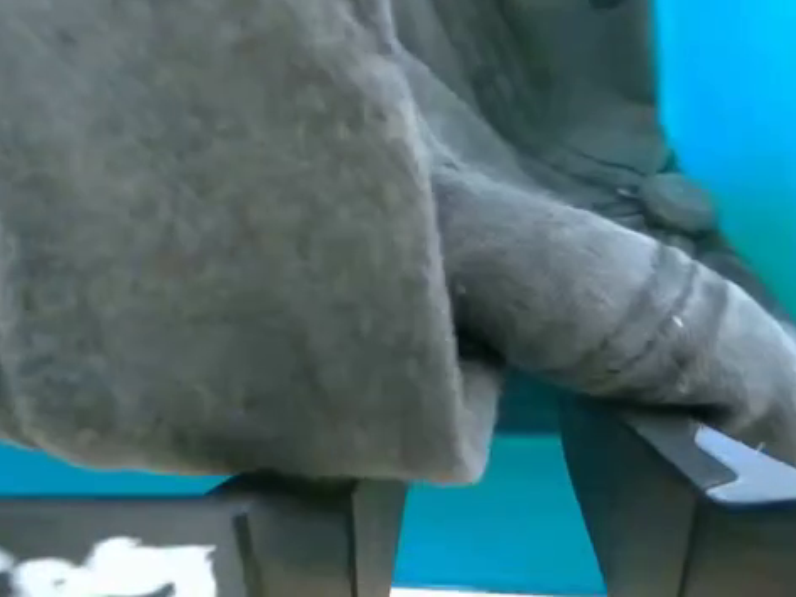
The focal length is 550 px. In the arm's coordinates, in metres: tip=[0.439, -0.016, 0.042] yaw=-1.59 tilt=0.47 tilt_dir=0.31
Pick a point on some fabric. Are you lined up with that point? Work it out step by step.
Fabric: at (243, 209)
Spot straight below the gripper: (497, 388)
Error right in the picture ~ -0.024 m
Error up in the picture ~ 0.025 m
Picture right, in the arm's axes = (cos(yaw), sin(yaw)) = (cos(-1.59), sin(-1.59)) = (-0.019, -1.000)
Picture up, in the arm's axes = (-sin(yaw), cos(yaw)) = (1.000, -0.019)
Move = error right * picture right + error up * picture up = -0.024 * (-0.019, -1.000) + 0.025 * (1.000, -0.019) = (0.025, 0.024) m
Target = tip + move = (0.439, -0.016) + (0.025, 0.024) = (0.464, 0.008) m
Length of the move = sqrt(0.025**2 + 0.024**2) = 0.035 m
Lined up (within 0.02 m)? 0.035 >= 0.02, so no
